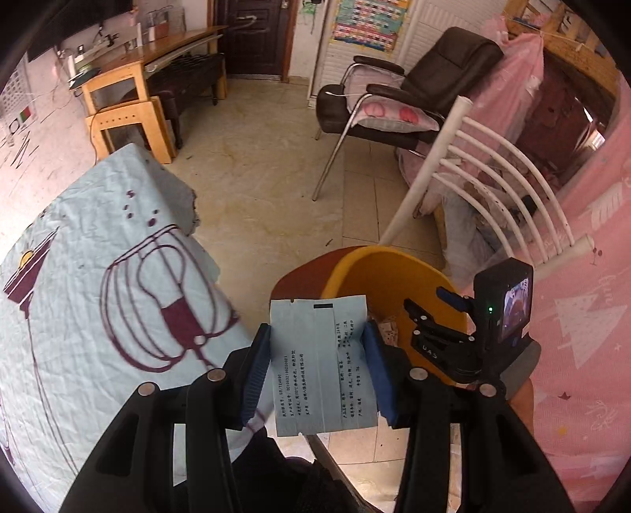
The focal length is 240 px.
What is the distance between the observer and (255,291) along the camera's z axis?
0.947 meters

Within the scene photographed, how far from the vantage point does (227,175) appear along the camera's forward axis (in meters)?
1.214

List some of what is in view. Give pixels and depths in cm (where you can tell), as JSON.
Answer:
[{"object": "light blue wine-glass cloth", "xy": [99, 276]}, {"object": "yellow trash bin", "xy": [394, 276], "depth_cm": 39.1}, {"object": "dark armchair", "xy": [414, 91]}, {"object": "pale blue printed paper packet", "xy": [322, 363], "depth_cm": 11.0}]

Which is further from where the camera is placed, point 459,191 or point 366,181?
point 366,181

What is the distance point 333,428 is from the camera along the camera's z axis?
102mm

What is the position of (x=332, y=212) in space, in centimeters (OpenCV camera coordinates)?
(7.7, -28.4, 119.3)

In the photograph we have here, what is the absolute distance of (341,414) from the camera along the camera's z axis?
0.343ft

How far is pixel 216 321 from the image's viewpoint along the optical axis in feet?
0.547

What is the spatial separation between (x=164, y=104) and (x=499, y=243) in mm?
1790

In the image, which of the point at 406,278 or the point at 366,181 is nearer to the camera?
the point at 406,278

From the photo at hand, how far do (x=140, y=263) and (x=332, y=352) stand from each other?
0.181 m

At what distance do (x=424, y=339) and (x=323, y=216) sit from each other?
100.4 cm

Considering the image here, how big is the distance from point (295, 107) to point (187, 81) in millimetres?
952

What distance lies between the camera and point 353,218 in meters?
1.194

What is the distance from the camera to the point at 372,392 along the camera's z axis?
11.0 centimetres

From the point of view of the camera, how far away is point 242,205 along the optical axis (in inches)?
44.65

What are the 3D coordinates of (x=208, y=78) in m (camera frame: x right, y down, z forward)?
(-0.768, -1.354, 1.198)

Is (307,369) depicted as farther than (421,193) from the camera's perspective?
No
